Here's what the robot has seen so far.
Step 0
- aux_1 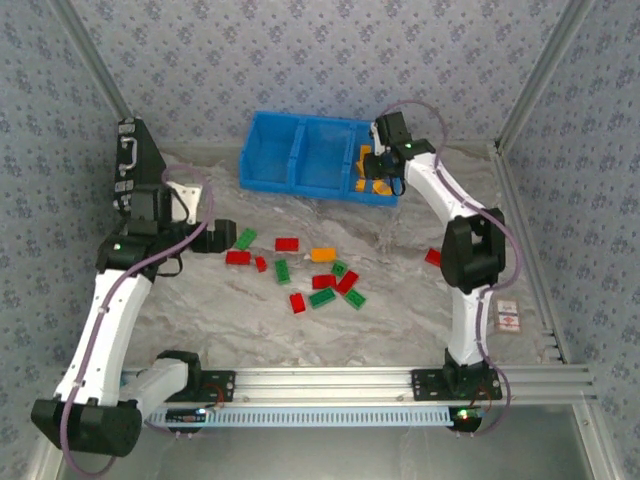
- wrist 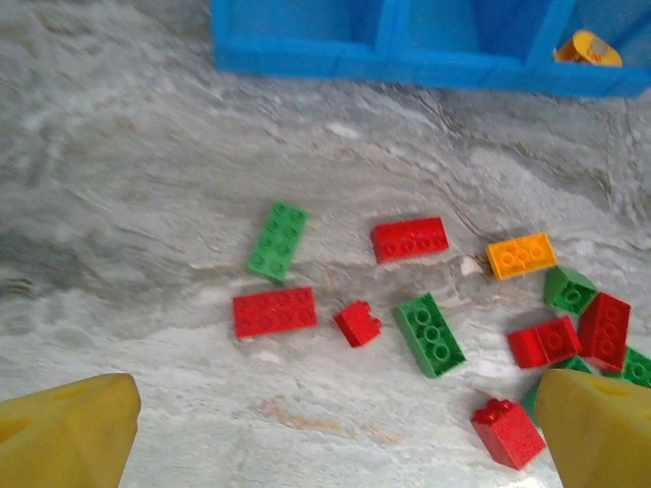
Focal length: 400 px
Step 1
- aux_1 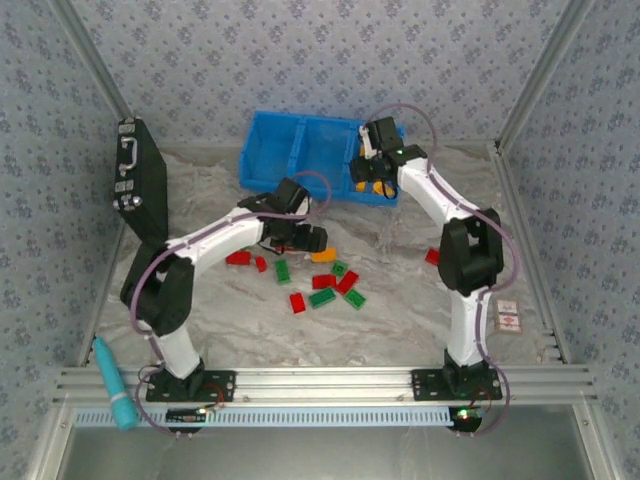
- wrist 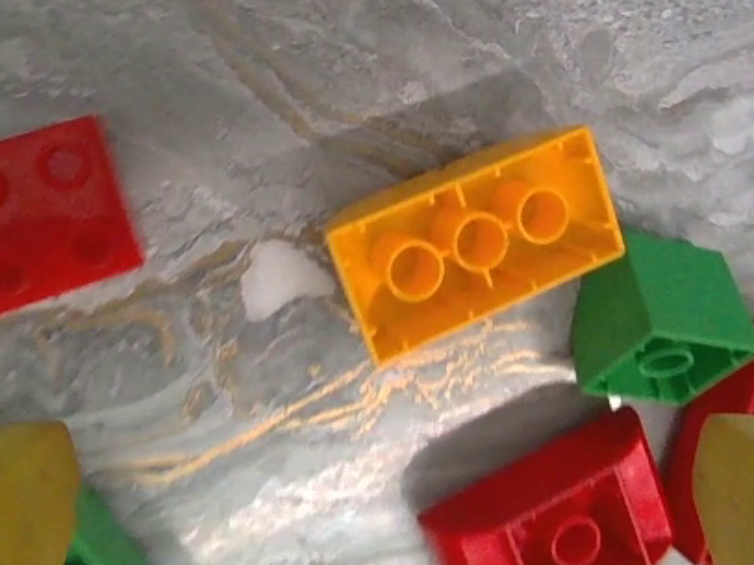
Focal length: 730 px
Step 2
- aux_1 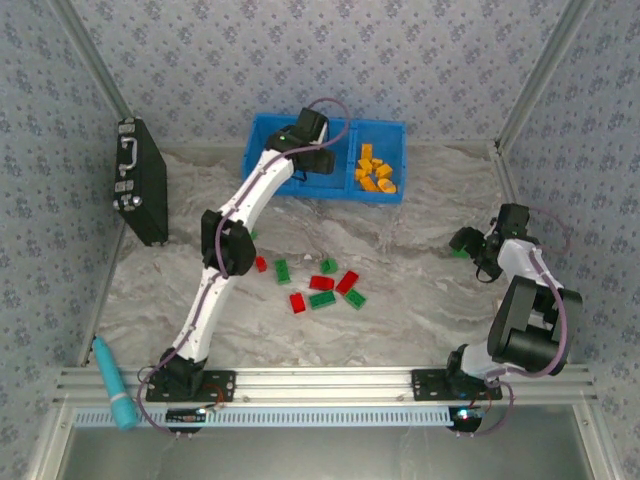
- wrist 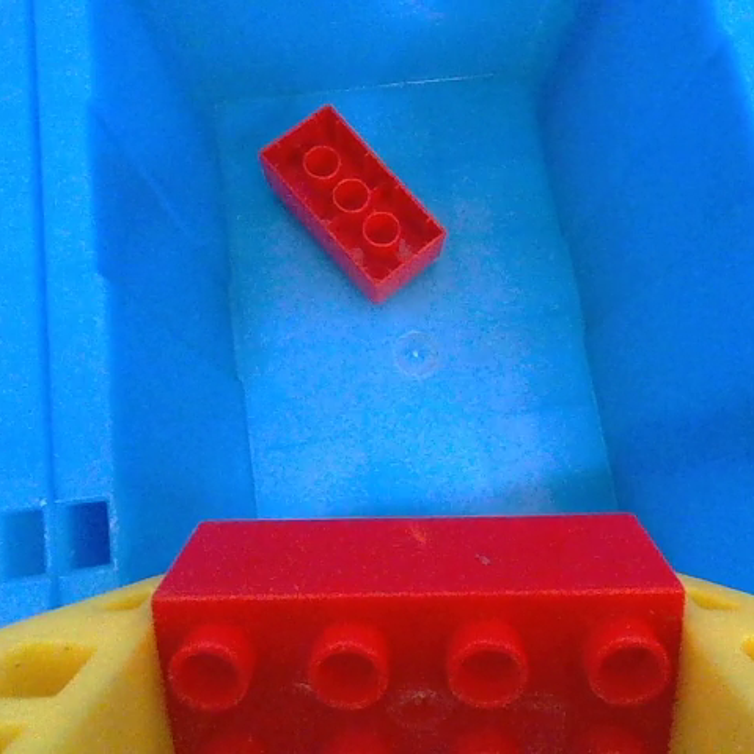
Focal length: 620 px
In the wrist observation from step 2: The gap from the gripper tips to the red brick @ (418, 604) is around 2.1 cm.
